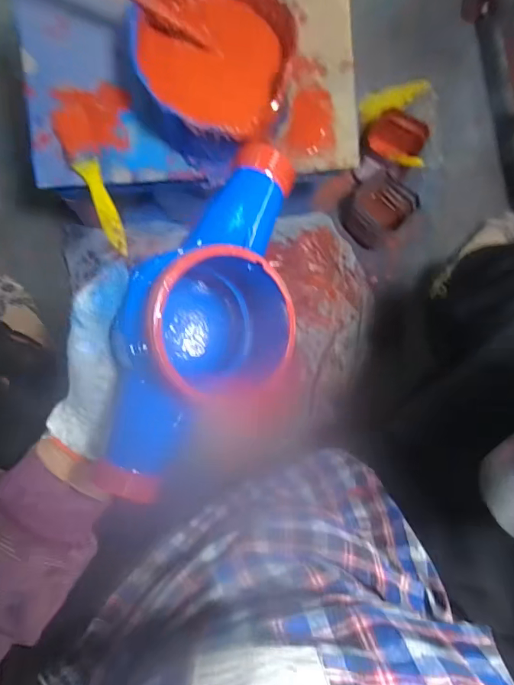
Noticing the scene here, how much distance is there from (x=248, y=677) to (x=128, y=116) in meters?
0.553

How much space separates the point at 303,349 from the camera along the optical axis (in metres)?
0.733

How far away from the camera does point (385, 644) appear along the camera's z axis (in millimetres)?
215

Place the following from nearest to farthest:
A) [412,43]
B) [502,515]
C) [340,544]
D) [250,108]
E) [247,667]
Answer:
1. [247,667]
2. [502,515]
3. [340,544]
4. [250,108]
5. [412,43]

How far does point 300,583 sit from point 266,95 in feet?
1.571

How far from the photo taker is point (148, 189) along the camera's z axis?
556 millimetres

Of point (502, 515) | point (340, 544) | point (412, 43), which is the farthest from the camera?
point (412, 43)

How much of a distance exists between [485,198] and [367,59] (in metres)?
0.356

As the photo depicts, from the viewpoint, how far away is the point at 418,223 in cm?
79.4

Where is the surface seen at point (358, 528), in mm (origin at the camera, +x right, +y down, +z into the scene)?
(94, 173, 404)

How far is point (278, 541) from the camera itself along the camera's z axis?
339 millimetres

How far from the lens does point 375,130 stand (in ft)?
2.528

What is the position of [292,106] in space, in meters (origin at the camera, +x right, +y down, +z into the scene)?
(0.041, -0.275, 0.549)

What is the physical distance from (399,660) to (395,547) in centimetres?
17.7

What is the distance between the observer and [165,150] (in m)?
0.548

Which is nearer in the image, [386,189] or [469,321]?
[469,321]

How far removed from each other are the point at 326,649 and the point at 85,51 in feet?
2.069

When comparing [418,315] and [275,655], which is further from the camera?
[418,315]

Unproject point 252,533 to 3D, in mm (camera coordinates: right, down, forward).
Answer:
(-4, 148, 338)

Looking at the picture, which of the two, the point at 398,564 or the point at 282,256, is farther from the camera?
the point at 282,256

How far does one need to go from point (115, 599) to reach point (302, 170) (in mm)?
485

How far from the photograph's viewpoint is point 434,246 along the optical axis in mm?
820

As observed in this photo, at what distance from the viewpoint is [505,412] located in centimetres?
34.4
